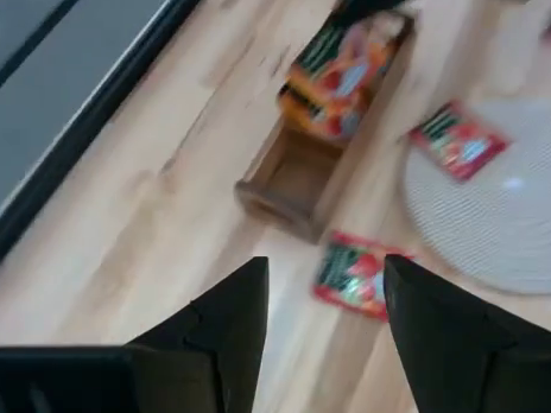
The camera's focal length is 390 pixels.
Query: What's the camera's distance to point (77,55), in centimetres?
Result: approx. 168.3 cm
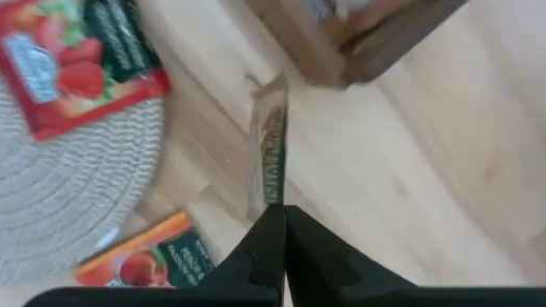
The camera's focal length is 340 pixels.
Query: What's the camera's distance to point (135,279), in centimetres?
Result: approx. 20.3 cm
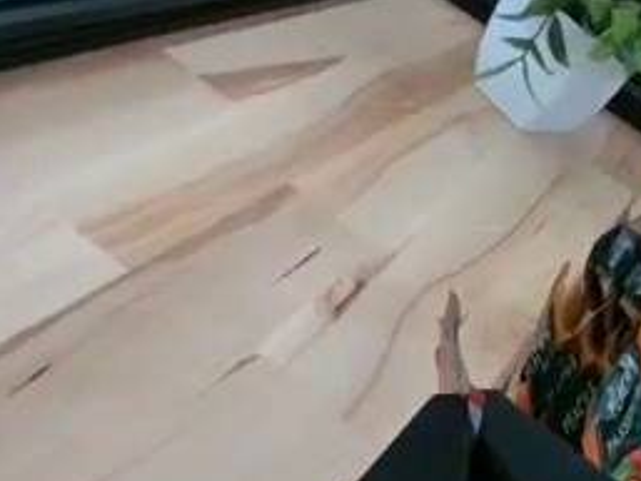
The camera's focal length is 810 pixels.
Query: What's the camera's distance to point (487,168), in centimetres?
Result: approx. 41.0 cm
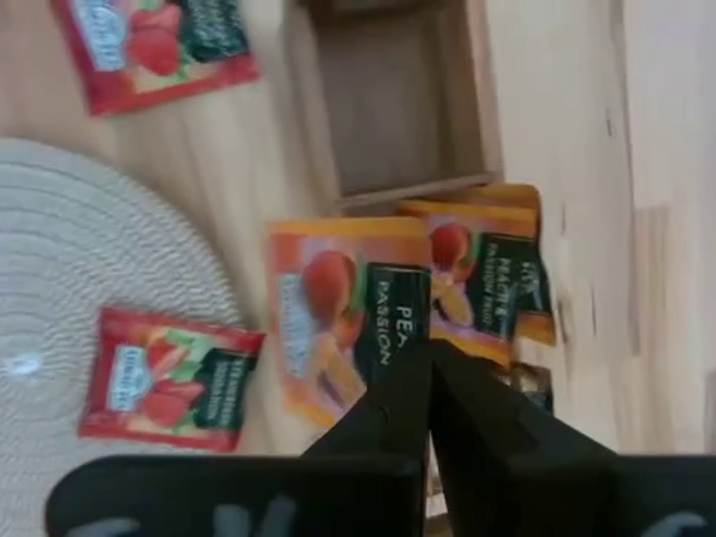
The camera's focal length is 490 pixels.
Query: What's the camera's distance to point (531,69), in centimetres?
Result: approx. 24.6 cm
